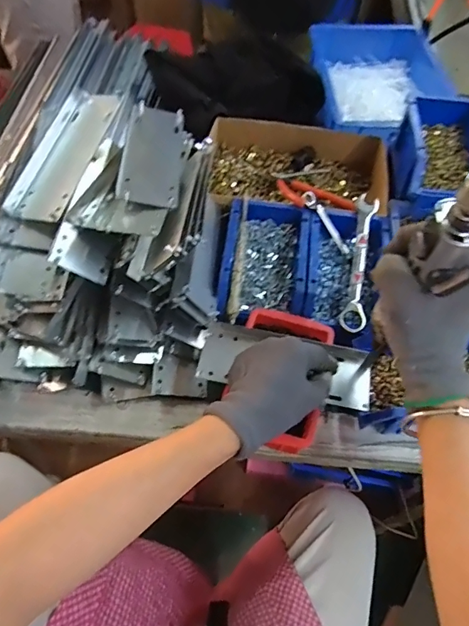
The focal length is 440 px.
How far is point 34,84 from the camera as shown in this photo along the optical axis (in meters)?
0.77

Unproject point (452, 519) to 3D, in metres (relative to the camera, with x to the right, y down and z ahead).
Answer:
(0.153, 0.145, 0.296)

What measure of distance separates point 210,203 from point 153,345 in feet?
0.66

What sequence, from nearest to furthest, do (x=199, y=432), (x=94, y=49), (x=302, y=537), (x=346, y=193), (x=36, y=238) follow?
(x=199, y=432), (x=36, y=238), (x=302, y=537), (x=346, y=193), (x=94, y=49)

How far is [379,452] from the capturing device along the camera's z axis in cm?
47.0

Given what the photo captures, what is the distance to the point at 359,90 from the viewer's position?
772 millimetres

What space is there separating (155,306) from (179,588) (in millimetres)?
377

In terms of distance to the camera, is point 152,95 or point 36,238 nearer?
point 36,238

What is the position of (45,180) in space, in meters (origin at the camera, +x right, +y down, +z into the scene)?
(-0.209, -0.146, 0.500)

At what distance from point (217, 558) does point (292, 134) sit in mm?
965

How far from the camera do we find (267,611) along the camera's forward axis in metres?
0.51

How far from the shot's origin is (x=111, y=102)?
52.4cm

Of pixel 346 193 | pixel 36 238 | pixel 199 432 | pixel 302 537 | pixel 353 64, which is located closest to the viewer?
pixel 199 432

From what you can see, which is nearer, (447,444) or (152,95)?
(447,444)

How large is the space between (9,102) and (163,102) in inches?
10.02

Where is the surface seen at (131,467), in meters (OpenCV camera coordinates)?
(-0.078, 0.117, 0.330)

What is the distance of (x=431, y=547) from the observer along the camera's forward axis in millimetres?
306

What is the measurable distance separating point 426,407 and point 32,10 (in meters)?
1.37

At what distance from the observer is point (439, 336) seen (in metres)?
0.31

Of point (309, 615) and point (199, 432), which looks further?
point (309, 615)

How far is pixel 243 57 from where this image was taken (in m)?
0.69

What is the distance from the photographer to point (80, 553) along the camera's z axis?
30.5 cm

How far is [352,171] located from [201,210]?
0.34 meters
